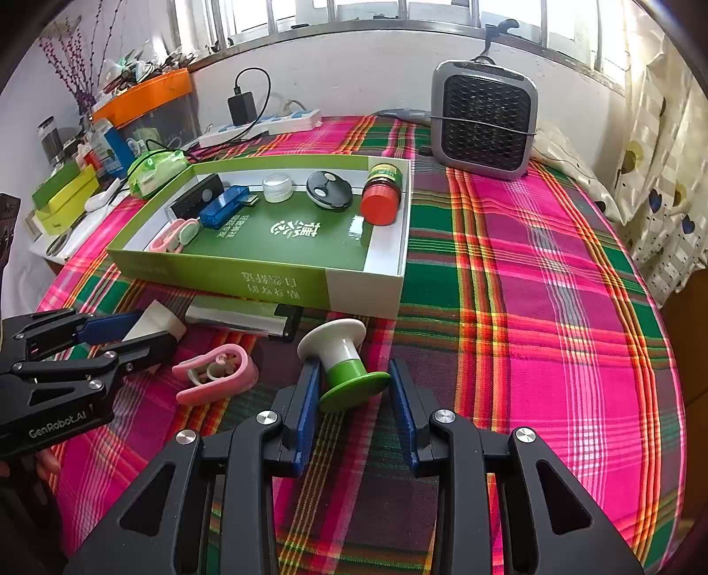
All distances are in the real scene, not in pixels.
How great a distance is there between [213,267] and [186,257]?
0.067 feet

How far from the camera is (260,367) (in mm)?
139

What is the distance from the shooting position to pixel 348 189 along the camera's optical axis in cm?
22.4

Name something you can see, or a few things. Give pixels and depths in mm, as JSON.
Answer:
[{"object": "grey fan heater", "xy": [484, 119], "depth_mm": 210}, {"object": "white-and-green spool", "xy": [343, 361], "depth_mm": 112}, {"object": "green box", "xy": [283, 283], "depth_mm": 142}]

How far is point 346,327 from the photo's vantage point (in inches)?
4.60

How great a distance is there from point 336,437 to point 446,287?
0.109m

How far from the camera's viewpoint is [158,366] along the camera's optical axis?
136 millimetres

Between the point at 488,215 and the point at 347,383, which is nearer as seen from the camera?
the point at 347,383

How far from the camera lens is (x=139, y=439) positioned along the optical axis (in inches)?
4.23

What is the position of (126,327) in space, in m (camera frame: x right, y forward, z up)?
(-0.156, 0.140, -0.021)

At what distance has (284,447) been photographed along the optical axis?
7.1 centimetres

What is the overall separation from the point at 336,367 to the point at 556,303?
152mm

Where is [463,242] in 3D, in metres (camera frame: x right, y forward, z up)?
(0.083, 0.190, 0.041)

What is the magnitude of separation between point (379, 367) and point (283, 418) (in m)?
0.065

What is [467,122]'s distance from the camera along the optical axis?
0.220 meters

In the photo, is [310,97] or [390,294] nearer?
[390,294]

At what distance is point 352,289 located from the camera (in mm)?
137

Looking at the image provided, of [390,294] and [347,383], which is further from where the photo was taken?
[390,294]
